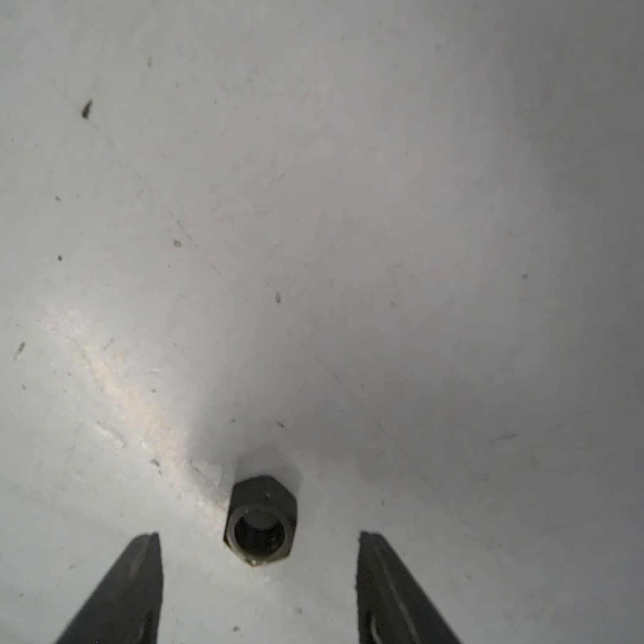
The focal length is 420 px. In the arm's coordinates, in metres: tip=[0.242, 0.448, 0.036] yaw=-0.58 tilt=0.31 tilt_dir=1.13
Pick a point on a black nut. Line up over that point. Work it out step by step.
Black nut: at (263, 512)
Going straight down, the gripper lands at: (268, 527)
Gap right in the picture: about -0.002 m
Gap up in the picture: about 0.003 m
Picture right, in the arm's axes = (cos(yaw), sin(yaw)) = (cos(-0.58), sin(-0.58)) = (0.836, -0.548)
Picture up, in the arm's axes = (-sin(yaw), cos(yaw)) = (0.548, 0.836)
Move = gap right * picture right + gap up * picture up = -0.002 * (0.836, -0.548) + 0.003 * (0.548, 0.836) = (0.000, 0.004) m
Target = tip + move = (0.242, 0.448) + (0.000, 0.004) = (0.242, 0.452) m
Distance to move = sqrt(0.000^2 + 0.004^2) = 0.004 m
Lined up to begin with (within 0.02 m)? 0.004 < 0.02, so yes
